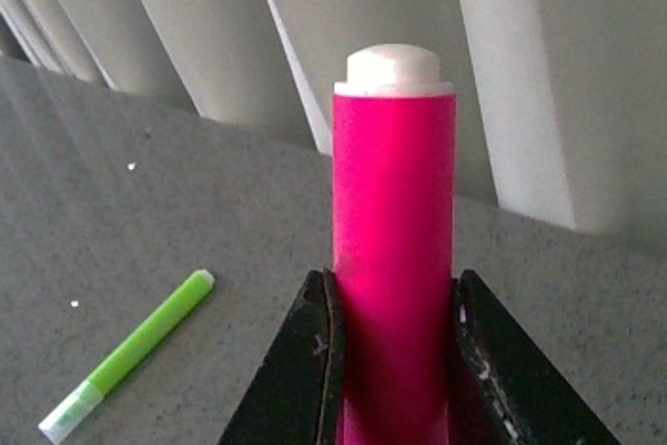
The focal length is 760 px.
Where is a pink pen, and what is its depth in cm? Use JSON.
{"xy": [394, 109], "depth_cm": 9.1}
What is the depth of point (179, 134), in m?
0.65
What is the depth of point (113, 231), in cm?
57.2
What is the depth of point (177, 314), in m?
0.47
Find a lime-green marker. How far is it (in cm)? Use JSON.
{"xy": [132, 350], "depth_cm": 45.5}
